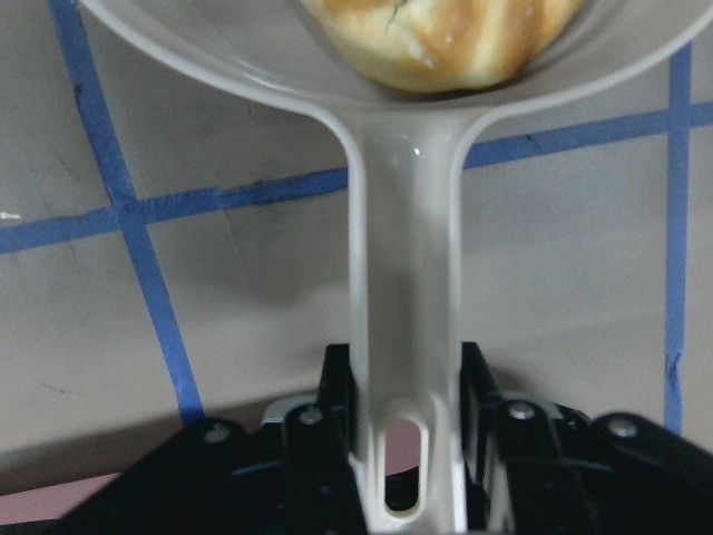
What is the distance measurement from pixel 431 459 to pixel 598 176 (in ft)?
0.494

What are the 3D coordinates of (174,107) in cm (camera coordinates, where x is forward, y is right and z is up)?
(20.4, -7.4, 6.3)

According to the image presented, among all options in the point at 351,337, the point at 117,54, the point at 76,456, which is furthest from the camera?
the point at 76,456

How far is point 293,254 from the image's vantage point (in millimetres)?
220

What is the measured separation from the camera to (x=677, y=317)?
0.805 feet

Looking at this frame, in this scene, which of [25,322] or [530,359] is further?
[530,359]

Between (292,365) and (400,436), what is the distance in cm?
8.0

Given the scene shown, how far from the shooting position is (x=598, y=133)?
0.224 metres

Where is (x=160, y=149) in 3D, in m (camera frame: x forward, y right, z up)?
(0.206, -0.080, 0.047)

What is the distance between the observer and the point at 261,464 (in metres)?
0.100

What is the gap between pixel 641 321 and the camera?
0.244 meters

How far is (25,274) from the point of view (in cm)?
20.7

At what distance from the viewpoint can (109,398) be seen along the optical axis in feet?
0.722

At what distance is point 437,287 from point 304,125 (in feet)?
0.326

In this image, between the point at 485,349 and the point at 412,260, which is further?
the point at 485,349

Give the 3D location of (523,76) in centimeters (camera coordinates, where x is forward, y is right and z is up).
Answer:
(16.7, 5.2, 6.2)

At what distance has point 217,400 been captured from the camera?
226 mm

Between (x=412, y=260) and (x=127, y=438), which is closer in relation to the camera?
(x=412, y=260)

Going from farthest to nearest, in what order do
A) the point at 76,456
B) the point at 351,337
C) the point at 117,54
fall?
the point at 76,456, the point at 117,54, the point at 351,337

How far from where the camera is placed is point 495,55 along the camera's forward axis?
0.156 m

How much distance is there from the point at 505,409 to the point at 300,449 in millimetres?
45

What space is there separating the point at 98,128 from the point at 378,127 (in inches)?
4.78
